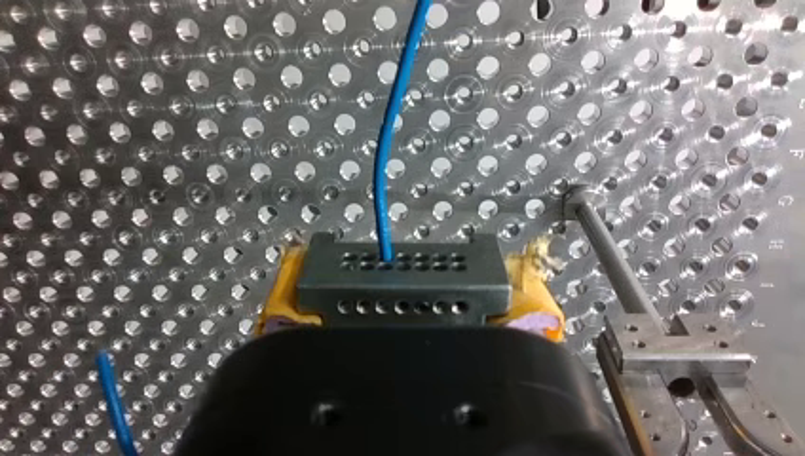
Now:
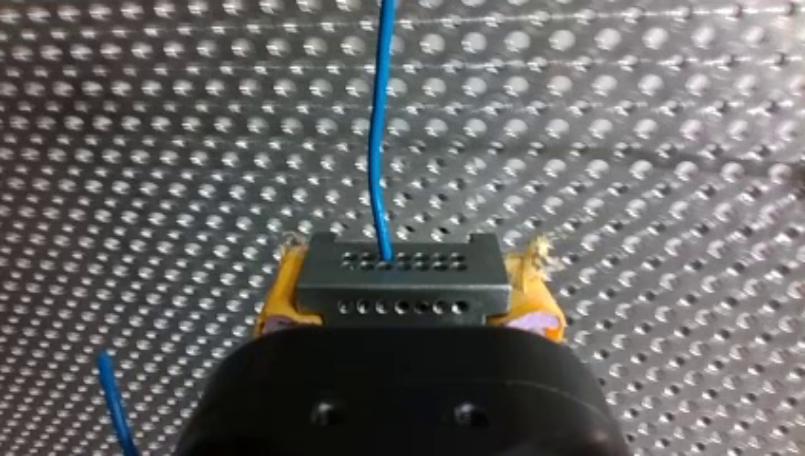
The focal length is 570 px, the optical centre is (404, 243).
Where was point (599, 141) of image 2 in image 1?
[349, 182]
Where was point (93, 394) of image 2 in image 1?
out of view
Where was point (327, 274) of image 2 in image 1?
on the gripper
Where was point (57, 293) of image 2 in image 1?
out of view
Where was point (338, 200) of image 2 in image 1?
[81, 261]
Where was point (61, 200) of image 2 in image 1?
out of view
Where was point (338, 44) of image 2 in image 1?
[44, 85]
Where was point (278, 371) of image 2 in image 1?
on the gripper
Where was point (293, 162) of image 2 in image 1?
[20, 221]
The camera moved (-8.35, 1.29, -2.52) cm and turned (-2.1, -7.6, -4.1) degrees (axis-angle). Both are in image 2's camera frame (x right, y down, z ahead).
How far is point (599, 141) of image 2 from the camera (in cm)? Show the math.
Match in image 1: (349, 182)
Lens distortion: small
Corrected for the turn = (349, 182) rotated by (2.1, 7.6, 4.1) degrees = (430, 160)
Shift in x = 430 − 599 = -169 px
Pixels from centre = 430 − 404 = 26 px
Depth = (focal length × move right − pixels from centre × move ahead) ÷ shift = (570 × (-8.35) − 26 × (-2.52)) ÷ (-169) = (-4759.5 − (-65.52)) ÷ (-169) = -4693.98 ÷ (-169) = 27.8 cm
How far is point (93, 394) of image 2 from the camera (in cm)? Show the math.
Match in image 1: out of view, so can't triangulate
Depth by eye ≈ 45.8 cm
